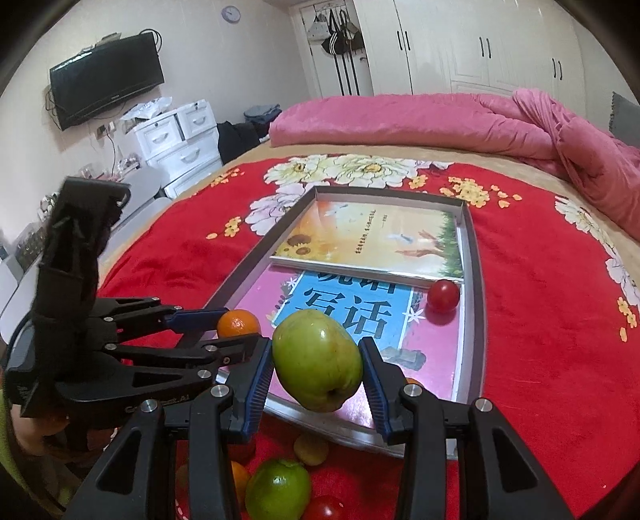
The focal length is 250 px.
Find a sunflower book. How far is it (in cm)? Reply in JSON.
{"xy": [385, 243], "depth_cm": 26.2}
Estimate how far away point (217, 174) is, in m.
0.63
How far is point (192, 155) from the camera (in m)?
1.20
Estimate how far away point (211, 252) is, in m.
0.32
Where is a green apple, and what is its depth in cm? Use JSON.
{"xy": [316, 356], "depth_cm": 9.4}
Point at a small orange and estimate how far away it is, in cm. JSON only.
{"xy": [239, 322], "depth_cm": 17.7}
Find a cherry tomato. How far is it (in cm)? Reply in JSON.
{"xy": [443, 297], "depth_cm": 18.3}
